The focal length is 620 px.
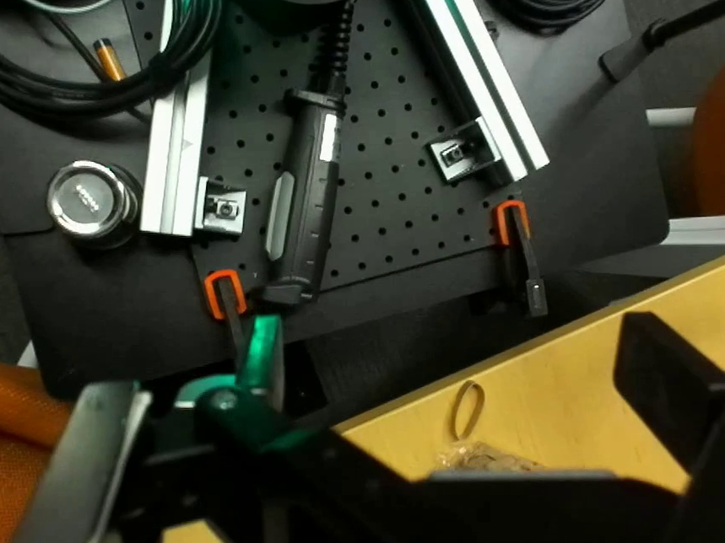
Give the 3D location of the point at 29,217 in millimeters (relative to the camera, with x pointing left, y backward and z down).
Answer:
(264, -483, -43)

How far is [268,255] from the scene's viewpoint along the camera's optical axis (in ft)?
1.727

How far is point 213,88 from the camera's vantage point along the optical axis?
0.513 metres

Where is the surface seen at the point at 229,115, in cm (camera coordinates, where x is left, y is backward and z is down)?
(11.2, -51.8, -13.2)

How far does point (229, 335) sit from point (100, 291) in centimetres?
11.0

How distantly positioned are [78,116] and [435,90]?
0.305 m

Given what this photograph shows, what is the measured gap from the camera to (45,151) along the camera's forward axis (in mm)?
485

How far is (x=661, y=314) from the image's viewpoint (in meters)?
0.638

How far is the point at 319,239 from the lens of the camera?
0.513 meters

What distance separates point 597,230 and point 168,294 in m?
0.414

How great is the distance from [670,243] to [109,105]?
73.5 cm

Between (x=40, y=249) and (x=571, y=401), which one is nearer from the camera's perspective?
(x=40, y=249)

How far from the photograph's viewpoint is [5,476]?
773 mm

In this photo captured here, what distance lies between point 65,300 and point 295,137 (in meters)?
0.231

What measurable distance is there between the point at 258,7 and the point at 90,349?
1.038ft

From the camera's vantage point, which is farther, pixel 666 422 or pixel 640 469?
pixel 640 469

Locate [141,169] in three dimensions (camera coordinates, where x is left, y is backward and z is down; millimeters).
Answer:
(180, -500, -84)

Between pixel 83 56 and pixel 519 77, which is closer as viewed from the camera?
pixel 83 56

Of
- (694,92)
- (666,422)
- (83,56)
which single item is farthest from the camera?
(694,92)

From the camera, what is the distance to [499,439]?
23.40 inches

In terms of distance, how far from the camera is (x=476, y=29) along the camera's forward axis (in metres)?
0.544

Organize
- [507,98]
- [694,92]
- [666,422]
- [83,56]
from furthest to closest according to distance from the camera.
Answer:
[694,92] > [507,98] > [83,56] > [666,422]

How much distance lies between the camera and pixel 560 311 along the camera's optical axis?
4.670ft
